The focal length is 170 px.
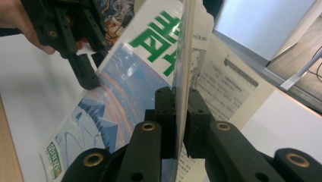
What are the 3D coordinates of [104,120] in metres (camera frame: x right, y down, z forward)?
(-0.065, 0.034, 0.190)

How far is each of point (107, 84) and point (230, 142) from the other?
0.163 metres

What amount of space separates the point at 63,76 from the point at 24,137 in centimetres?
13.6

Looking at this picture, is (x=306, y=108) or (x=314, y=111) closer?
(x=306, y=108)

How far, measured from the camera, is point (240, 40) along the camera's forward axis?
5.826 ft

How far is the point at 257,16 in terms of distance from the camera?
1.559m

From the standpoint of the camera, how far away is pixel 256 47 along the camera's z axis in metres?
1.693

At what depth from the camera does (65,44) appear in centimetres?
17.4

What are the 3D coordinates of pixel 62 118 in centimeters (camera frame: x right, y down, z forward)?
(-16.5, 4.7, 27.4)

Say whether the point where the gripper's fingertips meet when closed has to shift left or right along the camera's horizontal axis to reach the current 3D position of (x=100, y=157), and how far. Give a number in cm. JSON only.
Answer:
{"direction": "left", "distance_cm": 2.9}

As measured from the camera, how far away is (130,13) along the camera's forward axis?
0.400 meters

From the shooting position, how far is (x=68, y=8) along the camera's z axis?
189 millimetres

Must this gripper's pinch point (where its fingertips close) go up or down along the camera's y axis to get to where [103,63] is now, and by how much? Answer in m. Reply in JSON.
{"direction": "up", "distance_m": 0.040}

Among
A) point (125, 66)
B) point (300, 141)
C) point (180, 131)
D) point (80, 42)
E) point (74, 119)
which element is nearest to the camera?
point (180, 131)

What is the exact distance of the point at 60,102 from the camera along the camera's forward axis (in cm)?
29.5

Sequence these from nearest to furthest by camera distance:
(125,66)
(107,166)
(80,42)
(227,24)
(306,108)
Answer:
1. (107,166)
2. (125,66)
3. (80,42)
4. (306,108)
5. (227,24)

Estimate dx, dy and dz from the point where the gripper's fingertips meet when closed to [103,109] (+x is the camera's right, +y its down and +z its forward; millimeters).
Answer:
(-75, 16, 80)

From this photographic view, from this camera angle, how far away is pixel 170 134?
0.080 meters

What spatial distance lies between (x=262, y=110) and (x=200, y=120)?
345 mm

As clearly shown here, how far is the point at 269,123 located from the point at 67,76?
0.424 meters

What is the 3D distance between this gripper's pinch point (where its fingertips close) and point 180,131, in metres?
0.037

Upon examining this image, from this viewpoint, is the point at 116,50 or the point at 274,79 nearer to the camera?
the point at 116,50

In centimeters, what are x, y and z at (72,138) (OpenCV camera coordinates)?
(-11.3, 6.2, 21.1)

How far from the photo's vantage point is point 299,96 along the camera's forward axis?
1455mm

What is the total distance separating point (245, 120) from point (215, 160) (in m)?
0.140

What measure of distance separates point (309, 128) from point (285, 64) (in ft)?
6.037

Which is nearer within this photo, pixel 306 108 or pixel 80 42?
pixel 80 42
